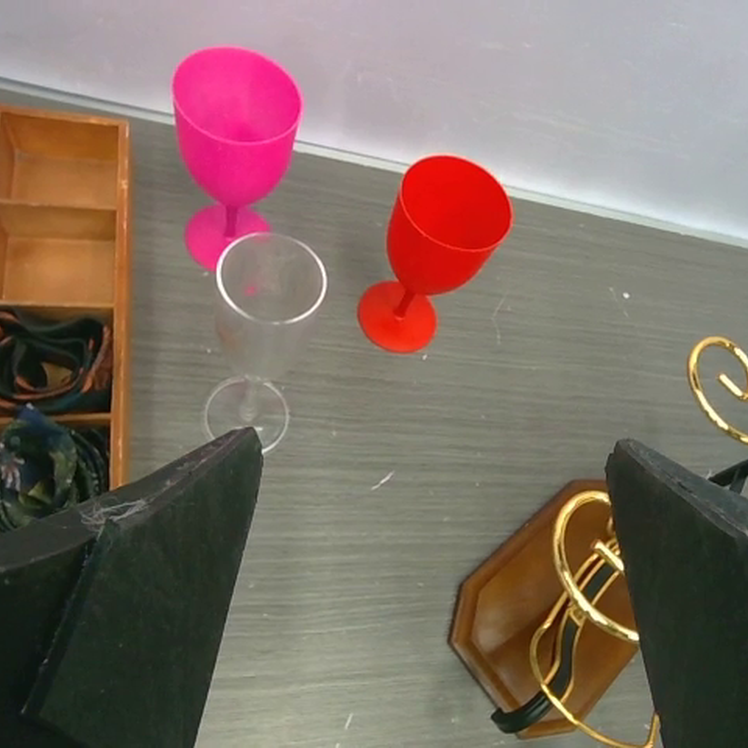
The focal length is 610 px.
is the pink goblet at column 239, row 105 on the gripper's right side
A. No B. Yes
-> A.
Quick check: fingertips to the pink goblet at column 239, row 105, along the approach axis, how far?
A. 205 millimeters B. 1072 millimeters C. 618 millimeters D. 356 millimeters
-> D.
